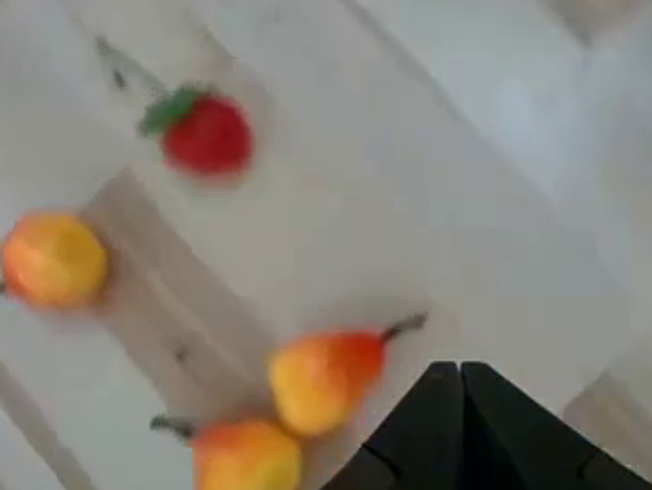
If the red strawberry seen at x=195, y=119 slides left in the image, does the sideways gap between it and the orange-yellow round fruit seen at x=53, y=258 get smaller?
=> Yes
If you tore the picture into two strips with a vertical tear separating the red strawberry seen at x=195, y=119 from the orange-yellow round fruit seen at x=53, y=258, which strip would the orange-yellow round fruit seen at x=53, y=258 be on, the left or right strip?
=> Left
